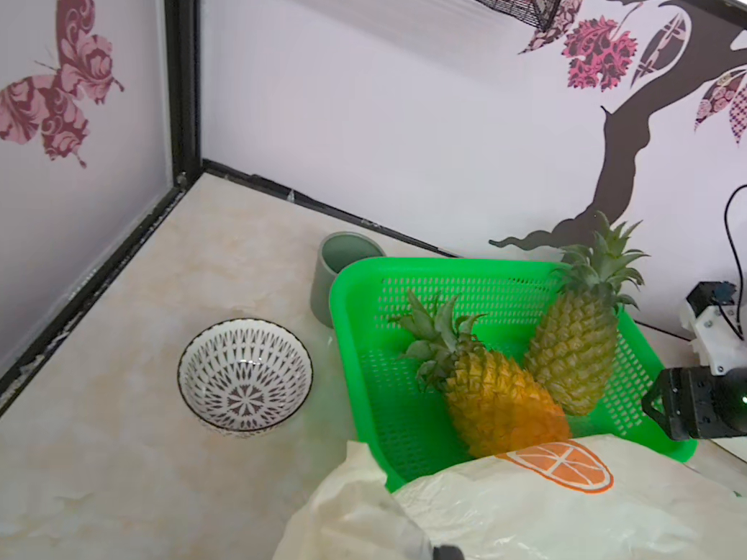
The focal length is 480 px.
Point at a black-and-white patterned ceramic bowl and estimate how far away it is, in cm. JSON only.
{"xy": [247, 364], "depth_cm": 47.6}
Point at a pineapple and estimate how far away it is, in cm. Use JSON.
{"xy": [506, 415], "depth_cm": 45.0}
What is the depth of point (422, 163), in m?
0.681
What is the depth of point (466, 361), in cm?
49.1
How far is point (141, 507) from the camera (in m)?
0.390
